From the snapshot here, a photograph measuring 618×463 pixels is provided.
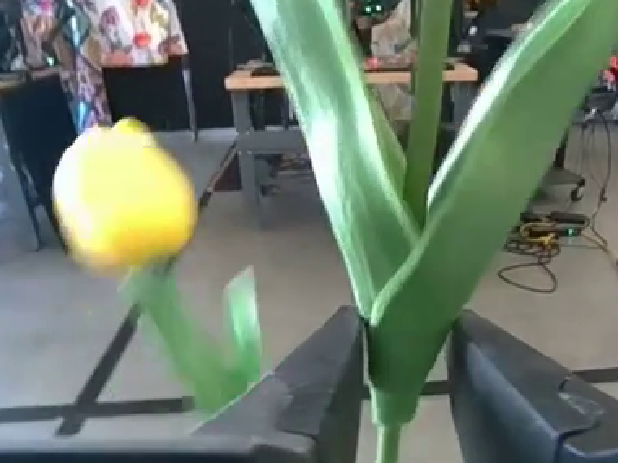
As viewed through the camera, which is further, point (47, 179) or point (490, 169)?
point (47, 179)

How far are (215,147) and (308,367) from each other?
4554 millimetres

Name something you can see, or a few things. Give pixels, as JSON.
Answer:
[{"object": "green stem", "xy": [425, 88]}]

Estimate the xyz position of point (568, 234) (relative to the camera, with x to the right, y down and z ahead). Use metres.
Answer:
(1.380, 0.017, 2.682)

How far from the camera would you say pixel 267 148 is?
279.4 centimetres

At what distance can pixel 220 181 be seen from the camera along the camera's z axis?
3.78 meters

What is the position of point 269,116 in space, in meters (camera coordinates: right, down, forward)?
(-0.207, -0.620, 2.871)

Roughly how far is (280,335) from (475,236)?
199.9cm

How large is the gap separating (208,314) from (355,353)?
2.21 metres

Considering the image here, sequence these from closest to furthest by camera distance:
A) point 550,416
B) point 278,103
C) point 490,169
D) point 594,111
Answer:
point 550,416
point 490,169
point 278,103
point 594,111

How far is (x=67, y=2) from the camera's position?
4.43m

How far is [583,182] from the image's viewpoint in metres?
3.08

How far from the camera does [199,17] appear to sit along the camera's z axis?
4530mm

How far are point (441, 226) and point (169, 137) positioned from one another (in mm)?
5003

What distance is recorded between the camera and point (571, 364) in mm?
1765

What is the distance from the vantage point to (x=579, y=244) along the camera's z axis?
257.9cm

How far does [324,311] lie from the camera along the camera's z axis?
7.138 ft

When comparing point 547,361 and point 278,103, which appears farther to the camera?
point 278,103
